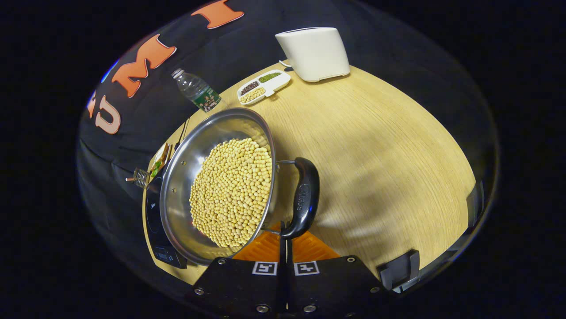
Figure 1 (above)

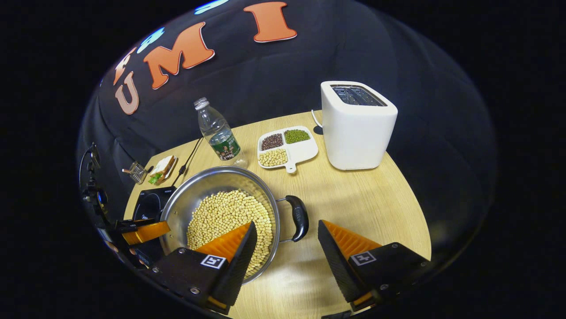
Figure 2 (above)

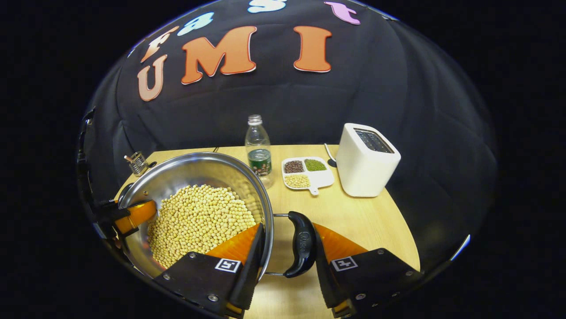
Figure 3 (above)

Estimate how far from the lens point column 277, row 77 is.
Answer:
45.7 cm
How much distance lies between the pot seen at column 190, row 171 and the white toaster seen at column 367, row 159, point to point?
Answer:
34.9 cm
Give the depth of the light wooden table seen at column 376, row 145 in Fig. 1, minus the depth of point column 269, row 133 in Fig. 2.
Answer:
-27.5 cm
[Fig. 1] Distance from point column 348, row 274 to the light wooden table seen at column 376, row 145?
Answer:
17.5 cm
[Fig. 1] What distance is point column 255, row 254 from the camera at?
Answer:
8.5 cm
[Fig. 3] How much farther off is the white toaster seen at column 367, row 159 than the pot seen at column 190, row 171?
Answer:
5.1 cm
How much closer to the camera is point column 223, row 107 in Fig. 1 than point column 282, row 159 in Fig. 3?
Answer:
20.4 cm
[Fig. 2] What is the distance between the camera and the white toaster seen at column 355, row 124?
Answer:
19.7 cm
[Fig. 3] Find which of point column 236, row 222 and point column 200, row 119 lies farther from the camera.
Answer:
Point column 200, row 119
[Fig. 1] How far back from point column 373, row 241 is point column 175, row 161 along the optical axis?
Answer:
14.0 cm
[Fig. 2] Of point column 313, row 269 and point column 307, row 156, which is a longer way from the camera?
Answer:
Point column 307, row 156
